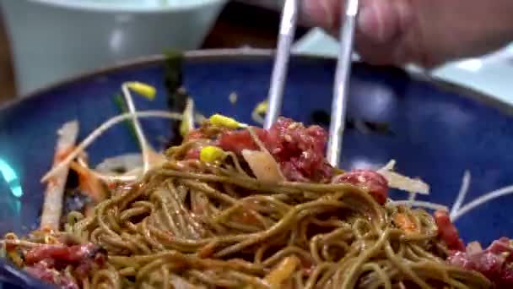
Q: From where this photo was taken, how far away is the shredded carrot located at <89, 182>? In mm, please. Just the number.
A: 510
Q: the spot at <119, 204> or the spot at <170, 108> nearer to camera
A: spot at <119, 204>
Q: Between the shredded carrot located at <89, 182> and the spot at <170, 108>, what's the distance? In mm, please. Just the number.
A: 67
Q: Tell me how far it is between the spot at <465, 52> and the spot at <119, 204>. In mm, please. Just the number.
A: 215
